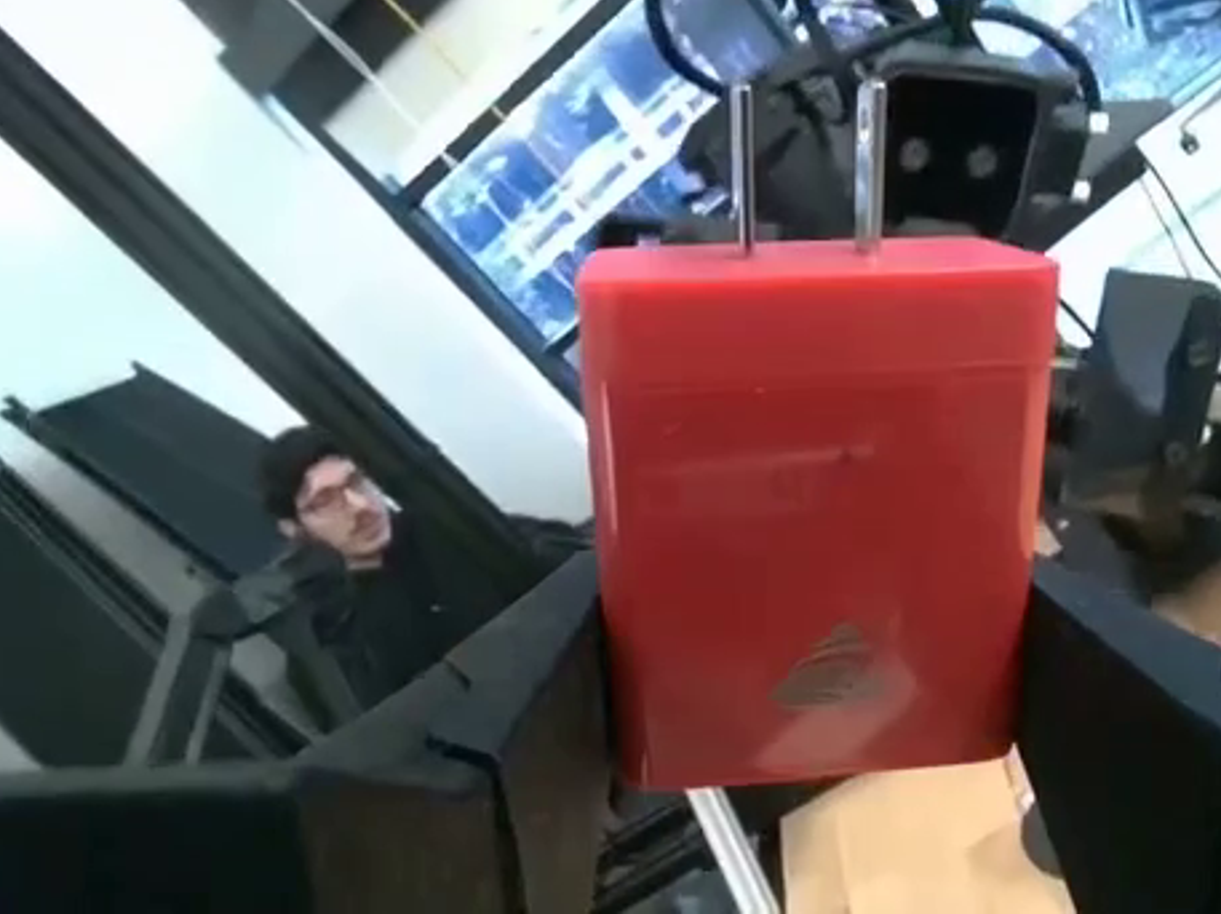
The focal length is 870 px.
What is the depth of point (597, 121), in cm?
273.8
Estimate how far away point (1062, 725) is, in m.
0.086
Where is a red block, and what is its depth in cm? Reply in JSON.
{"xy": [821, 498], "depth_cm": 8.2}
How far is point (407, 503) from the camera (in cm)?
54.6
